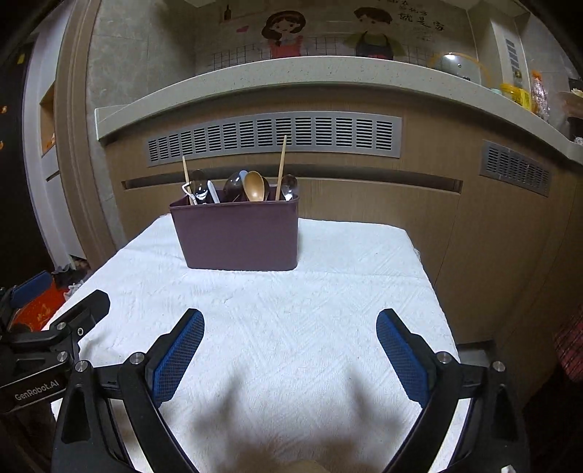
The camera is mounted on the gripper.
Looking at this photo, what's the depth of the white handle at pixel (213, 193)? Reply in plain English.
In camera coordinates, the white handle at pixel (213, 193) has a depth of 13.1 inches.
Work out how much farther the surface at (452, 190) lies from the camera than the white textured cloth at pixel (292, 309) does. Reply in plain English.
The distance from the camera to the surface at (452, 190) exceeds that to the white textured cloth at pixel (292, 309) by 4.4 inches.
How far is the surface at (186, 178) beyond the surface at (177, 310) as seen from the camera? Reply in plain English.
The range offset of the surface at (186, 178) beyond the surface at (177, 310) is 3.4 inches.
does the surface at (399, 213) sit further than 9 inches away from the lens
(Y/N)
Y
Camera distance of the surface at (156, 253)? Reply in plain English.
The camera sees the surface at (156, 253) at a depth of 14.5 inches.
